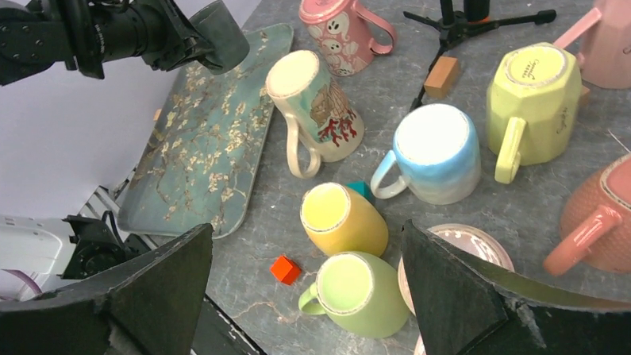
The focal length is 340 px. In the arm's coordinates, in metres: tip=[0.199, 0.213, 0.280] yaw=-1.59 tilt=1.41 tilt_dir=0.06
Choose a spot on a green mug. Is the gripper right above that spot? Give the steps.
Green mug: pixel (355, 291)
Spot straight below the gripper: (422, 318)
Offset right in the picture ≈ -0.037 m
Offset up in the picture ≈ 0.011 m
Picture right, in the arm's axes = (cos(yaw), sin(yaw)) = (cos(-1.59), sin(-1.59)) = (-0.019, -1.000)
Picture up, in the arm's axes = (-sin(yaw), cos(yaw)) = (1.000, -0.019)
Move = offset right × picture right + offset up × picture up = -0.037 × (-0.019, -1.000) + 0.011 × (1.000, -0.019) = (0.012, 0.037) m
Goal = tip + move = (0.199, 0.213) + (0.012, 0.037) = (0.211, 0.250) m
Distance to move = √(0.012² + 0.037²) = 0.039 m
Lined up (within 0.02 m)? 0.039 ≥ 0.02, so no
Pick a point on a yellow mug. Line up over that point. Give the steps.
Yellow mug: pixel (535, 86)
Spot straight below the gripper: (422, 318)
Offset right in the picture ≈ 0.144 m
Offset up in the picture ≈ 0.166 m
Picture right, in the arm's axes = (cos(yaw), sin(yaw)) = (cos(-1.59), sin(-1.59)) = (-0.019, -1.000)
Picture up, in the arm's axes = (-sin(yaw), cos(yaw)) = (1.000, -0.019)
Move = offset right × picture right + offset up × picture up = 0.144 × (-0.019, -1.000) + 0.166 × (1.000, -0.019) = (0.163, -0.147) m
Goal = tip + move = (0.199, 0.213) + (0.163, -0.147) = (0.362, 0.066) m
Distance to move = √(0.163² + (-0.147)²) = 0.219 m
Already lined up (within 0.02 m)? 0.219 ≥ 0.02, so no
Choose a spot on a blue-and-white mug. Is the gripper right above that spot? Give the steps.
Blue-and-white mug: pixel (434, 154)
Spot straight below the gripper: (422, 318)
Offset right in the picture ≈ 0.049 m
Offset up in the picture ≈ 0.137 m
Picture right, in the arm's axes = (cos(yaw), sin(yaw)) = (cos(-1.59), sin(-1.59)) = (-0.019, -1.000)
Picture up, in the arm's axes = (-sin(yaw), cos(yaw)) = (1.000, -0.019)
Move = offset right × picture right + offset up × picture up = 0.049 × (-0.019, -1.000) + 0.137 × (1.000, -0.019) = (0.136, -0.052) m
Goal = tip + move = (0.199, 0.213) + (0.136, -0.052) = (0.335, 0.161) m
Distance to move = √(0.136² + (-0.052)²) = 0.146 m
Lined up (within 0.02 m)? 0.146 ≥ 0.02, so no
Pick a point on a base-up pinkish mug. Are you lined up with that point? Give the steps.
Base-up pinkish mug: pixel (333, 19)
Spot straight below the gripper: (422, 318)
Offset right in the picture ≈ -0.040 m
Offset up in the picture ≈ 0.376 m
Picture right, in the arm's axes = (cos(yaw), sin(yaw)) = (cos(-1.59), sin(-1.59)) = (-0.019, -1.000)
Picture up, in the arm's axes = (-sin(yaw), cos(yaw)) = (1.000, -0.019)
Move = offset right × picture right + offset up × picture up = -0.040 × (-0.019, -1.000) + 0.376 × (1.000, -0.019) = (0.377, 0.033) m
Goal = tip + move = (0.199, 0.213) + (0.377, 0.033) = (0.576, 0.246) m
Distance to move = √(0.377² + 0.033²) = 0.378 m
Lined up (within 0.02 m)? 0.378 ≥ 0.02, so no
